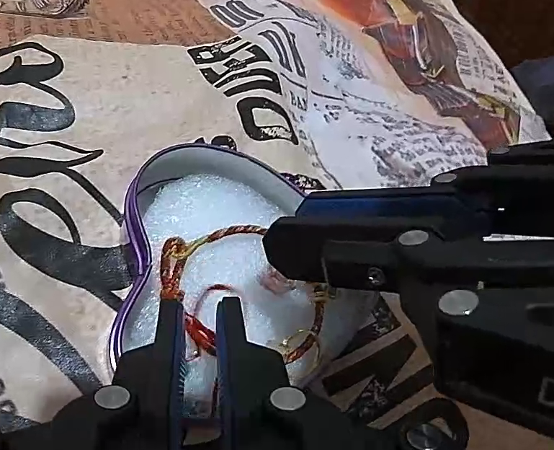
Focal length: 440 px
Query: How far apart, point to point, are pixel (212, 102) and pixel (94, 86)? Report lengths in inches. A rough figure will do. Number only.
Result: 3
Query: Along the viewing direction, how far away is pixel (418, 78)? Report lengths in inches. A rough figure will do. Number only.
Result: 17
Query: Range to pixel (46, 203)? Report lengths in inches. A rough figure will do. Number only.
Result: 6
